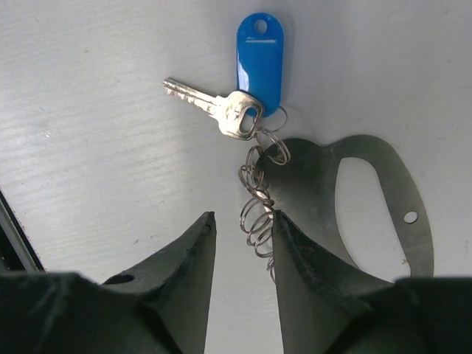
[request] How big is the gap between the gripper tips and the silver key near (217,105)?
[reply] 5.8 centimeters.
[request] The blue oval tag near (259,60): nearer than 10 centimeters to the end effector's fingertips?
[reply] Yes
